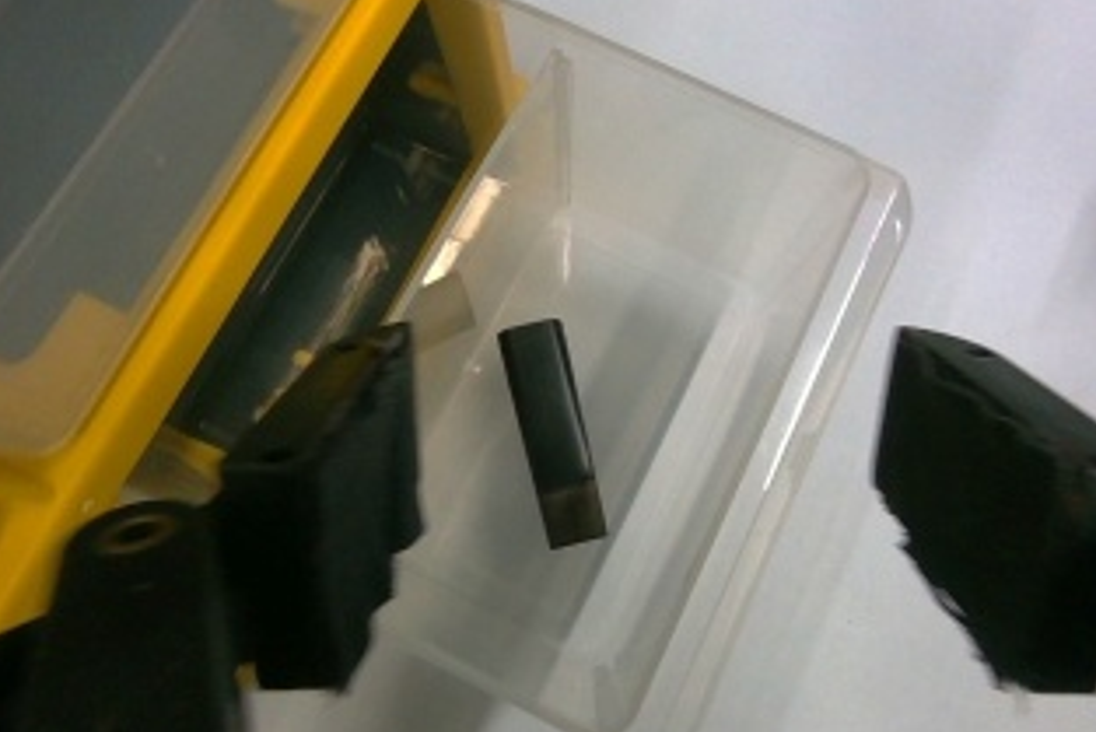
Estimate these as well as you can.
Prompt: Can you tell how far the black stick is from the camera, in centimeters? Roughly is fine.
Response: 20 cm.

